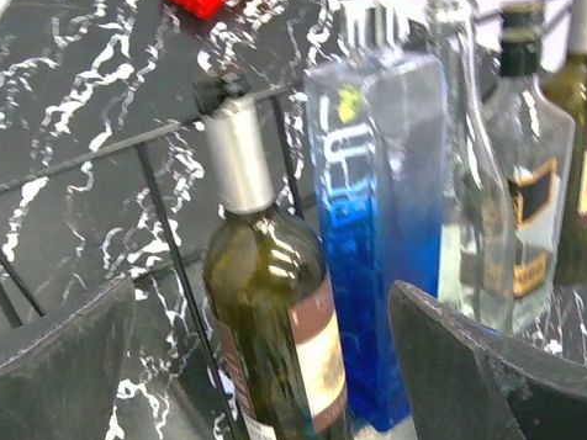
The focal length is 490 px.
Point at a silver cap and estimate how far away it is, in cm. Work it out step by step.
Pixel: (233, 128)
Edges: (226, 100), (250, 212)
Apparent span = √((250 − 226)² + (212 − 100)²) = 115 px
True span ≈ 5.8 cm
Depth = focal length × true span / apparent span = 490 × 5.8 / 115 = 24.7 cm
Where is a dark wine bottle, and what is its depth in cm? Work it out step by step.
Pixel: (266, 279)
Edges: (210, 310), (329, 284)
Apparent span = √((329 − 210)² + (310 − 284)²) = 122 px
True span ≈ 6.9 cm
Depth = focal length × true span / apparent span = 490 × 6.9 / 122 = 27.7 cm
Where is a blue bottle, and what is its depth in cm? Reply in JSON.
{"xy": [376, 104], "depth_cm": 24.5}
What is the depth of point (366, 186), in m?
0.268
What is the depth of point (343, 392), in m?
0.317
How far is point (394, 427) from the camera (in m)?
0.380
